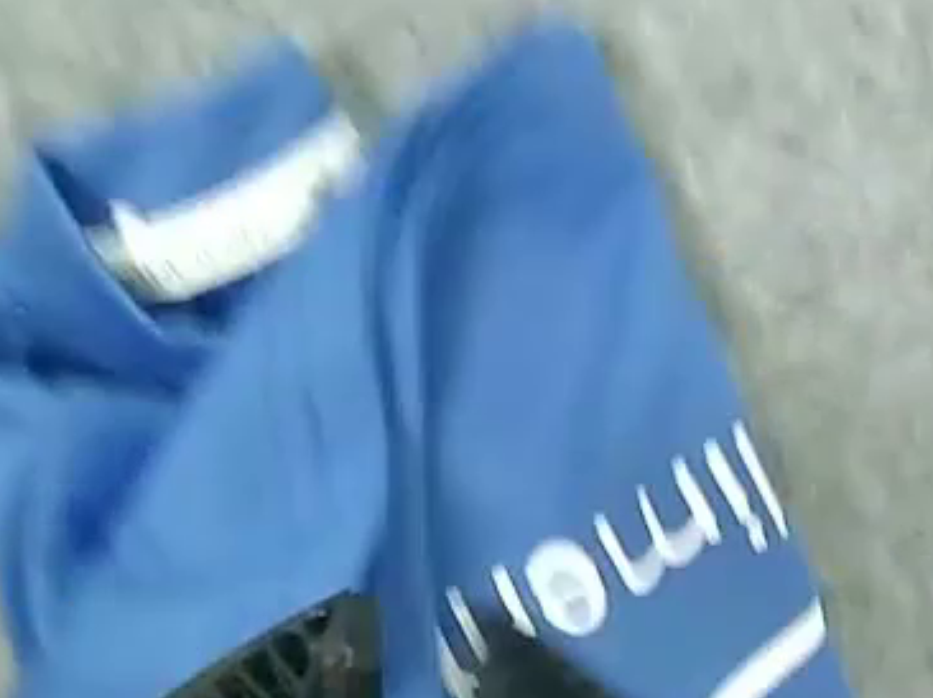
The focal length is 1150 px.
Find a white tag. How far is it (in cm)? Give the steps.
Location: (233, 227)
Edge pixels: (113, 265), (356, 170)
Span in the image = sqrt((356 - 113)**2 + (265 - 170)**2) = 261 px
Physical span ~ 4.0 cm
Distance = focal length * physical span / span in the image = 1150 * 4.0 / 261 = 17.6 cm
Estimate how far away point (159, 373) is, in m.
0.18
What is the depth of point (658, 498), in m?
0.19
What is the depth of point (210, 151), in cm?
17.7
